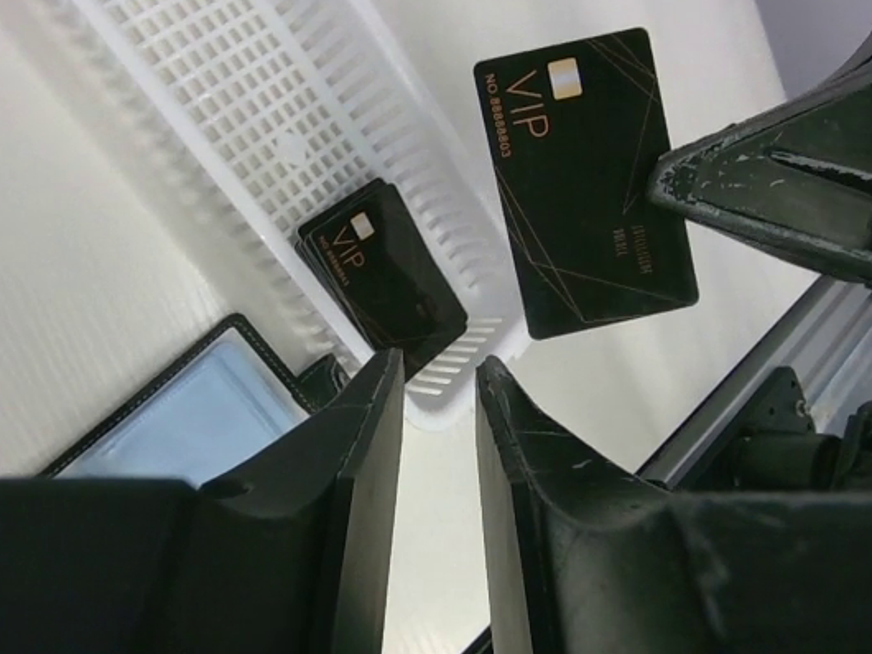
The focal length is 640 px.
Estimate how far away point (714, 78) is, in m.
0.51
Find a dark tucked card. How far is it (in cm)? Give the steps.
Position in the image: (575, 114)
Edge pixels: (559, 46), (617, 320)
Size in pixels = √((617 − 559)² + (320 − 46)²) = 280 px
Real size ≈ 8.3 cm
Depth = focal length × real size / size in pixels = 640 × 8.3 / 280 = 19.0 cm
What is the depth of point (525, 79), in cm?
18.9
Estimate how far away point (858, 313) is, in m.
0.60
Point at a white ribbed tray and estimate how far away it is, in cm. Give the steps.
Position in the image: (222, 20)
Edge pixels: (176, 187), (395, 43)
Size in pixels = √((395 − 176)² + (187 − 43)²) = 262 px
Real size ≈ 11.3 cm
Depth = focal length × real size / size in pixels = 640 × 11.3 / 262 = 27.6 cm
